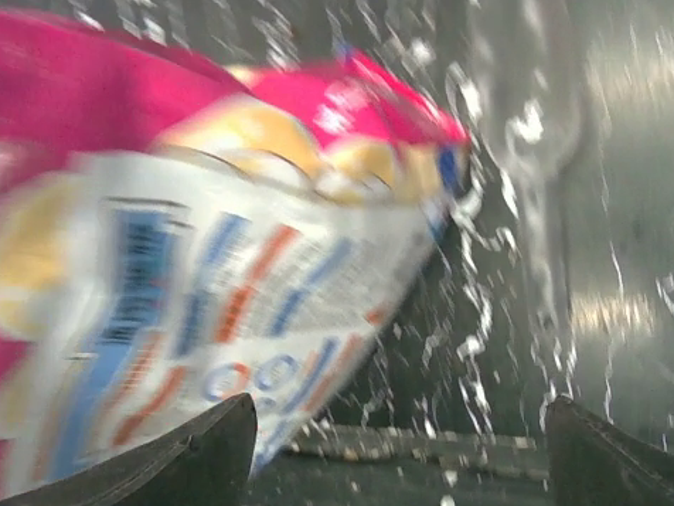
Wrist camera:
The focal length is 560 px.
Q1. Estimate how much forward motion is left before the fingertips come level with the bag near (163, 261). Measure in inches.
A1. 2.5

Q2. Give the lateral move that would center the gripper on the bag near (163, 261). Measure in inches.
A2. 3.3 left

